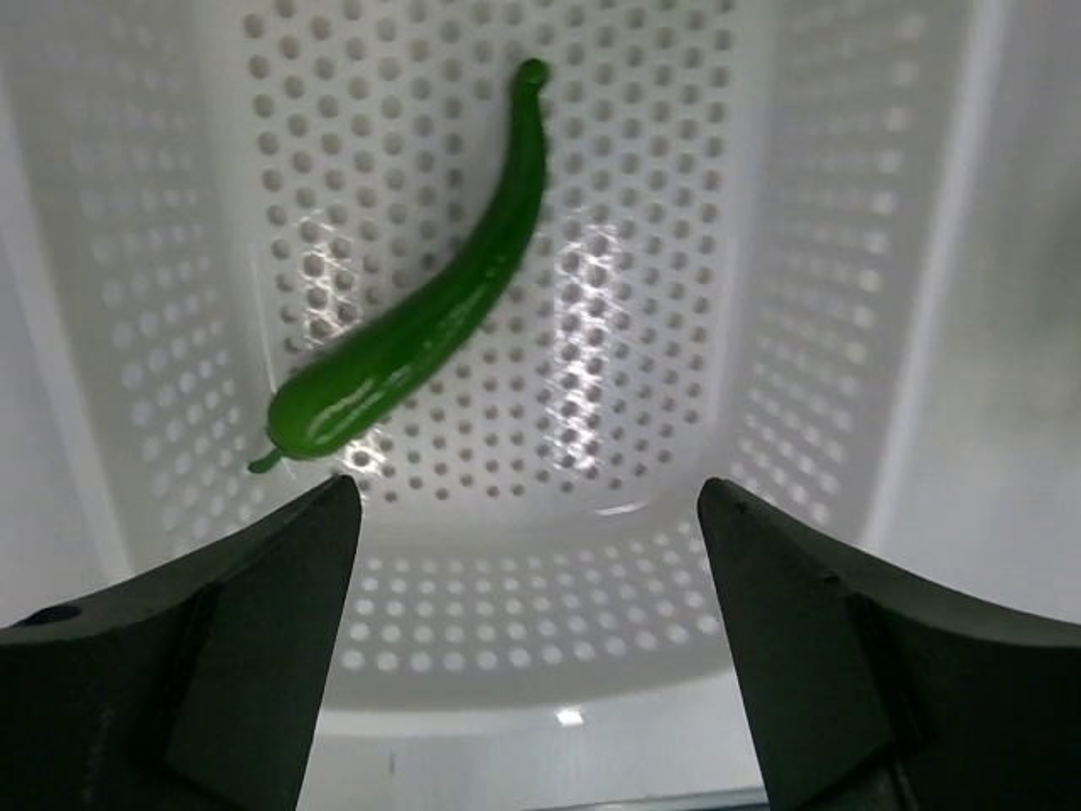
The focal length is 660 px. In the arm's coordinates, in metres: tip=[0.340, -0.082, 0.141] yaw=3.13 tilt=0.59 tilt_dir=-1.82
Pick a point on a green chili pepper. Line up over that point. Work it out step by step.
Green chili pepper: pixel (331, 401)
Spot straight below the gripper: (489, 374)
Error right in the picture ≈ -0.057 m
Error up in the picture ≈ -0.002 m
Picture right, in the arm's axes = (cos(yaw), sin(yaw)) = (cos(3.13), sin(3.13)) = (-1.000, 0.012)
Picture up, in the arm's axes = (-sin(yaw), cos(yaw)) = (-0.012, -1.000)
Move = error right × picture right + error up × picture up = -0.057 × (-1.000, 0.012) + (-0.002) × (-0.012, -1.000) = (0.057, 0.001) m
Goal = tip + move = (0.340, -0.082) + (0.057, 0.001) = (0.397, -0.081) m
Distance to move = √(0.057² + 0.001²) = 0.057 m
Lined up to begin with (within 0.02 m)? 0.057 ≥ 0.02, so no
